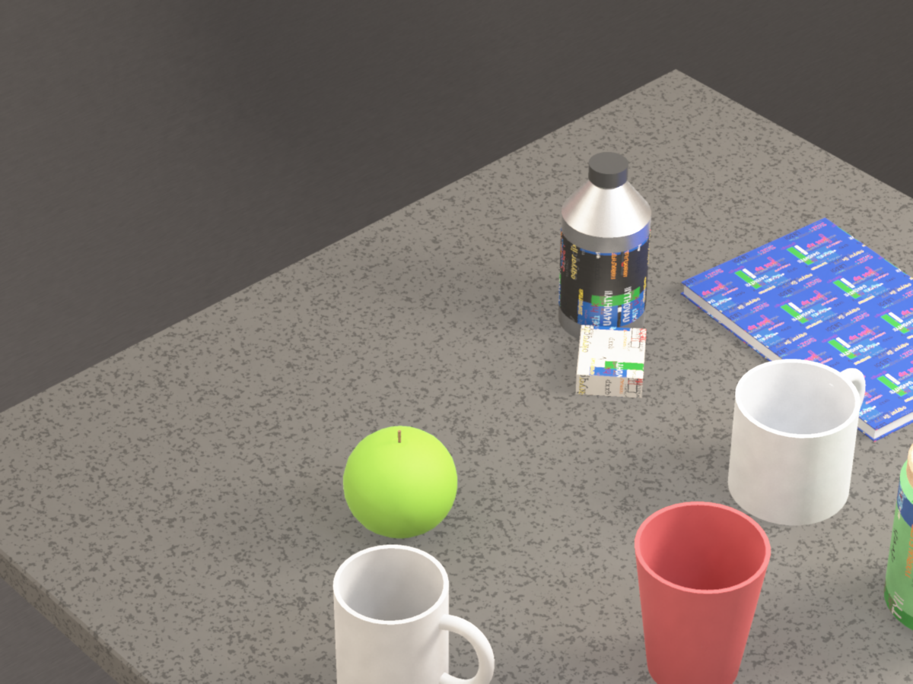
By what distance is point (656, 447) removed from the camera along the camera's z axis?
6.214 feet

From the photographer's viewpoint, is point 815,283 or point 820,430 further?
point 815,283

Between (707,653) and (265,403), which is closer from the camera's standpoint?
(707,653)

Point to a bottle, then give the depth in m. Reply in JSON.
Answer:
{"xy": [604, 250], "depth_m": 1.937}

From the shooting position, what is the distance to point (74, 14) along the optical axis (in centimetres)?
400.3

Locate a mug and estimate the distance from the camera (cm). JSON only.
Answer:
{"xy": [404, 642], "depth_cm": 162.5}

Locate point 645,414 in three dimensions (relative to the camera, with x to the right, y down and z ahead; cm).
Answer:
(14.2, 5.5, 192.4)

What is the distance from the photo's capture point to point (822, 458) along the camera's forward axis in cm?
179.1

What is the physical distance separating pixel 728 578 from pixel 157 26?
2448 mm

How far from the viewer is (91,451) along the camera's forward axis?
1.89m

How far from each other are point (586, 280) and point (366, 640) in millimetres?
437

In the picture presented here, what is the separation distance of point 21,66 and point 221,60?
302 millimetres

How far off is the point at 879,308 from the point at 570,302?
24.6 centimetres

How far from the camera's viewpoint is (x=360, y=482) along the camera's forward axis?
1777mm

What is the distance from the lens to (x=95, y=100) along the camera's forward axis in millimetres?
3805

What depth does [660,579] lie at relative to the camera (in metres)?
1.63

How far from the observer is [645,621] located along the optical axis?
1674 millimetres

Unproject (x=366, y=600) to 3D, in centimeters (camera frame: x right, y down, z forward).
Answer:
(-6.0, 17.1, 169.1)

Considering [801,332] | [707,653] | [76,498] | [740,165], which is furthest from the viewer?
[740,165]
